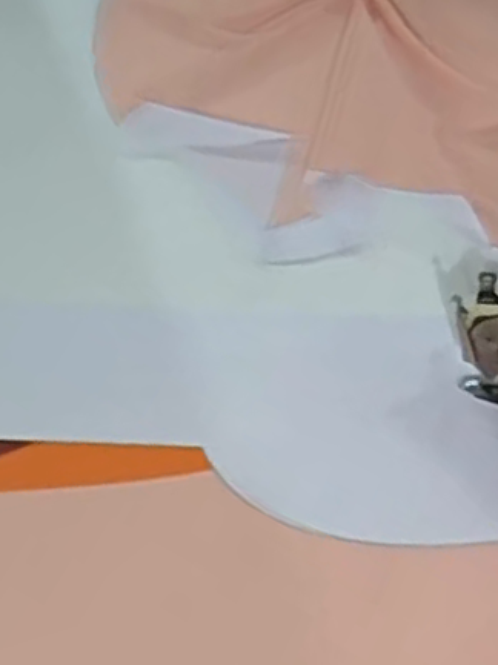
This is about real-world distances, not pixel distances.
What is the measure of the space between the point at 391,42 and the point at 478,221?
170mm

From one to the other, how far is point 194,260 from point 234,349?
0.076 m

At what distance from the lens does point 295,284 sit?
26.63 inches

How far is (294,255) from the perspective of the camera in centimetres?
68.1

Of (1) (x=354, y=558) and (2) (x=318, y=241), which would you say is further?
(2) (x=318, y=241)

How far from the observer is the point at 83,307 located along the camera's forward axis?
69.4 cm

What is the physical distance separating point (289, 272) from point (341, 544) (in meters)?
0.200

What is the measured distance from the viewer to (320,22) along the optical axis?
0.733 m

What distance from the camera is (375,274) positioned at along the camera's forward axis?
2.199ft

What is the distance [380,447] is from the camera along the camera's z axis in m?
0.643

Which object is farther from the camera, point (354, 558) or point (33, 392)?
point (33, 392)

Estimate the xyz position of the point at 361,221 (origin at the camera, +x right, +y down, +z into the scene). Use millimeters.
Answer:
(86, -84, 678)

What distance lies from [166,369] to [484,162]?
289 mm

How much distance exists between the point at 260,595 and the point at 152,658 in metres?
0.083

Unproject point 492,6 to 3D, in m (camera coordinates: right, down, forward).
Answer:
(0.203, -0.272, 0.727)

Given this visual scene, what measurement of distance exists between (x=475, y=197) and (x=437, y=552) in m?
0.260

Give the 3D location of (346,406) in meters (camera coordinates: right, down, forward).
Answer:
(0.071, 0.052, 0.657)

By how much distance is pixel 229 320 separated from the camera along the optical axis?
0.679 meters

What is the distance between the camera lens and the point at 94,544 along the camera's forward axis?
0.635m

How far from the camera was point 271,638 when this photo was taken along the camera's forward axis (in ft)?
2.020
